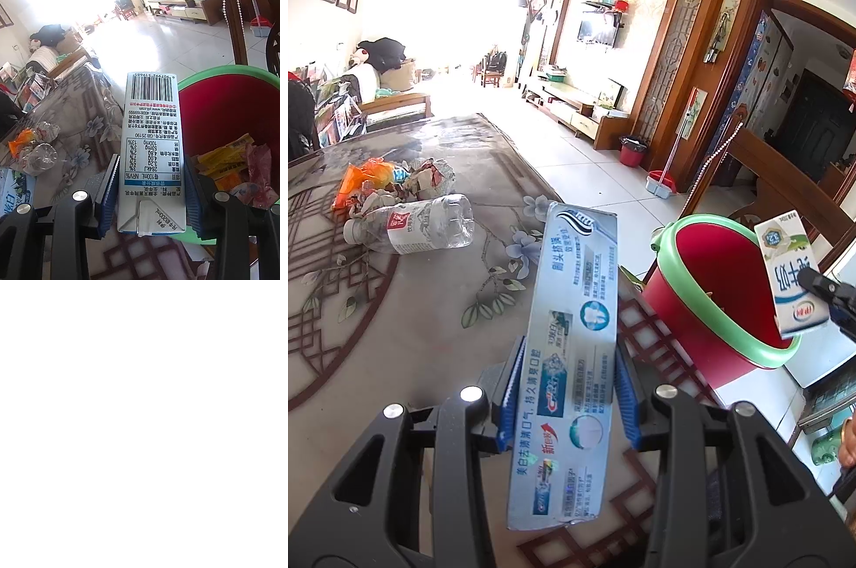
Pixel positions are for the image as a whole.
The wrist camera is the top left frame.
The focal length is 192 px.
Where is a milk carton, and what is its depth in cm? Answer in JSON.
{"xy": [151, 147], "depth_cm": 10.9}
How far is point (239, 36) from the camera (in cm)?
46.5
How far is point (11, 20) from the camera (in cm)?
233.2
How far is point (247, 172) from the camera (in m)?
0.31
